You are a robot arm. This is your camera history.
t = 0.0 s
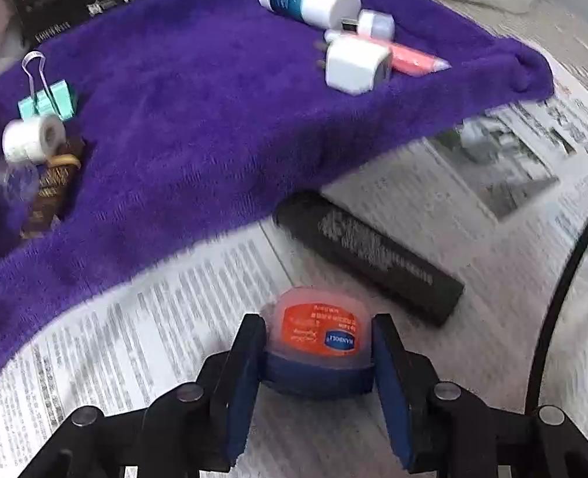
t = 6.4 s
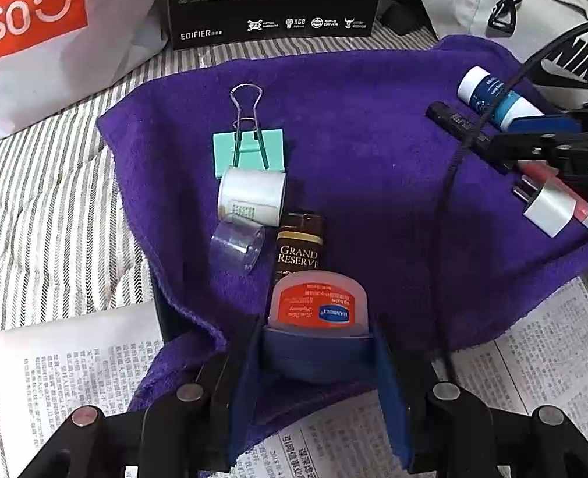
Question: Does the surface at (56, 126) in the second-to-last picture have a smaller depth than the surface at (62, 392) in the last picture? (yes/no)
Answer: No

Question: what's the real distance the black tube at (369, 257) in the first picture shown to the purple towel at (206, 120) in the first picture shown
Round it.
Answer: Approx. 5 in

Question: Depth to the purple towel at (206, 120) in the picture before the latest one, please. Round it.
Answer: Approx. 7 in

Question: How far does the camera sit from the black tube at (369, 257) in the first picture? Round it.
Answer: Approx. 5 in

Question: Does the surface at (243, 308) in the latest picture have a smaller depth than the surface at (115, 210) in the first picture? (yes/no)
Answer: No

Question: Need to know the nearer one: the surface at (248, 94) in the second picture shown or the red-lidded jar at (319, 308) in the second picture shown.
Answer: The red-lidded jar at (319, 308) in the second picture shown

